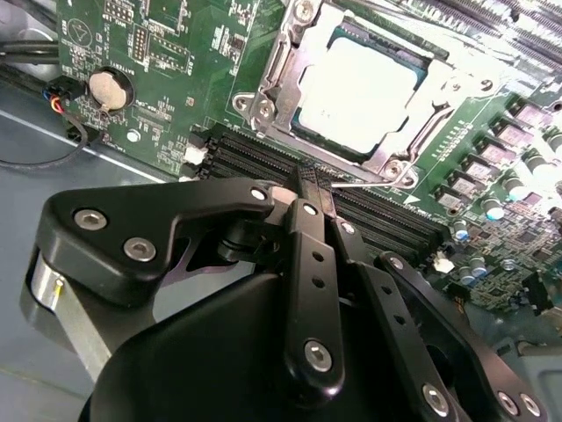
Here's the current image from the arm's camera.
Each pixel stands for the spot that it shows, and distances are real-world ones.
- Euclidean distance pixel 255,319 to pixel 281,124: 11.5 centimeters
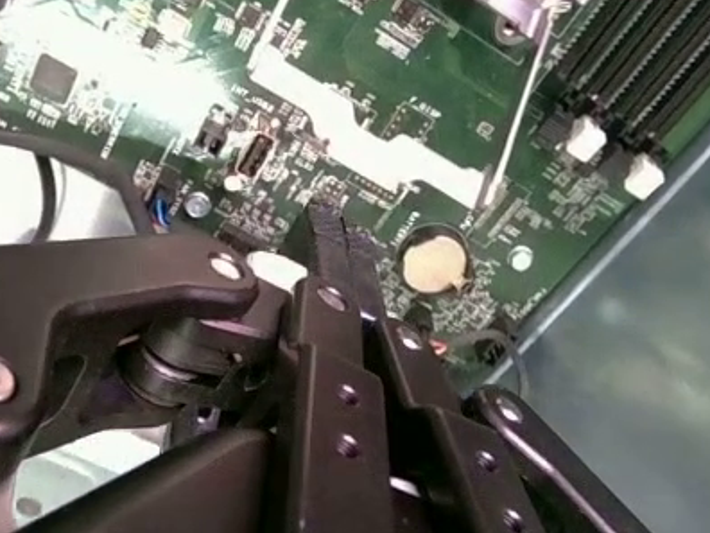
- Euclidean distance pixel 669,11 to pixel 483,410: 12.8 centimeters
